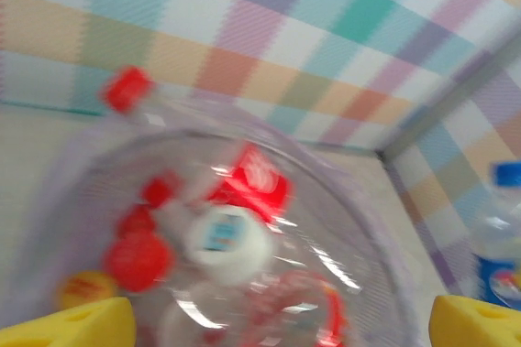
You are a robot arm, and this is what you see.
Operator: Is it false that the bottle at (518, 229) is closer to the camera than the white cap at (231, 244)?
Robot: yes
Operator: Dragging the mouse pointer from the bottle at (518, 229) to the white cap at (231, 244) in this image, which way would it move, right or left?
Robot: left
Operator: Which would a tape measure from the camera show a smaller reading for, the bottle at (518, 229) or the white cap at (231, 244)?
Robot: the white cap
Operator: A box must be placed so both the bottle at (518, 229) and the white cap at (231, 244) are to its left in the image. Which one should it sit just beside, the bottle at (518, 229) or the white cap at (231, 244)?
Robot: the bottle
